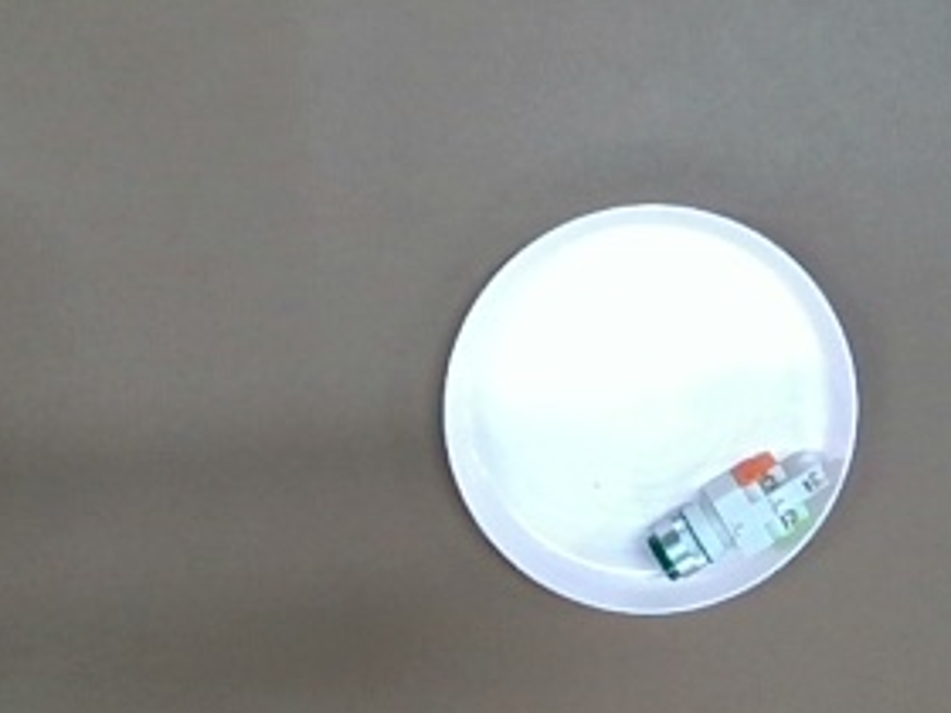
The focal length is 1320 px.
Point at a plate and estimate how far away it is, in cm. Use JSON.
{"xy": [650, 348], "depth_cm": 59.8}
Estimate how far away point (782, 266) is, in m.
0.583
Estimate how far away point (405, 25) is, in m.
0.585
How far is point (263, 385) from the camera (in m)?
0.609
